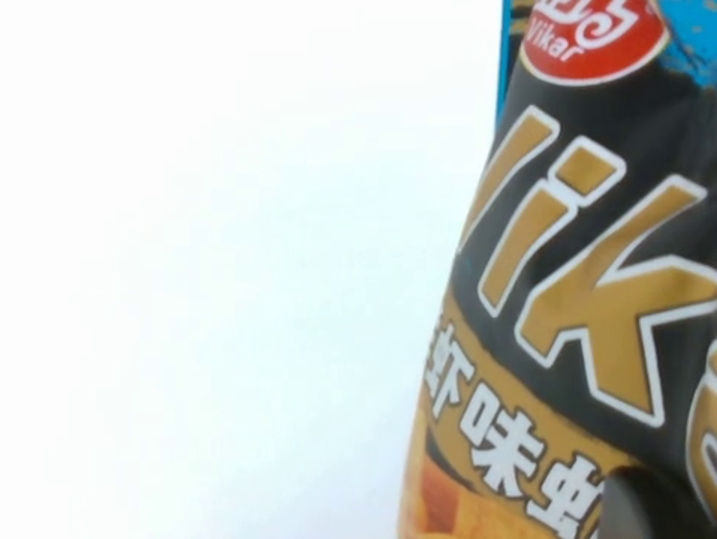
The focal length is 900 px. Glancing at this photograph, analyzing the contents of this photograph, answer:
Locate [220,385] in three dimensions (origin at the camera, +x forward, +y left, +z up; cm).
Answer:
(49.3, 7.6, -6.4)

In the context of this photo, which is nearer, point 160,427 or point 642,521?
point 642,521

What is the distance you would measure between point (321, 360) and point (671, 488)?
399 mm

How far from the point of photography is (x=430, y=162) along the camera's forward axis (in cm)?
46.8

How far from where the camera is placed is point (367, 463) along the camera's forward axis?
52.5 centimetres

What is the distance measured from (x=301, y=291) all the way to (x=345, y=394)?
68 millimetres

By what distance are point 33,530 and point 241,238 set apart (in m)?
0.208

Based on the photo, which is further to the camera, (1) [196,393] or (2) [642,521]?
(1) [196,393]

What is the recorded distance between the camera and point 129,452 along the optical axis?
1.630 feet

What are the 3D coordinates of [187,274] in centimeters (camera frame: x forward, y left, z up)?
(46.7, 8.9, -0.3)

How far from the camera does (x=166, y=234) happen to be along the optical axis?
0.457 meters

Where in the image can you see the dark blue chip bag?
(615, 310)

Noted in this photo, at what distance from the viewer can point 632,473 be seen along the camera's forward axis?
0.356 ft

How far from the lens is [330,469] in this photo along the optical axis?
0.522 meters

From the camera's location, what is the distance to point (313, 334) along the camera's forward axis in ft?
1.612

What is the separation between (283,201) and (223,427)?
13.5 cm

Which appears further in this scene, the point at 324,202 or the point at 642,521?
the point at 324,202

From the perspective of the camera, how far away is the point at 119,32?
0.416 metres
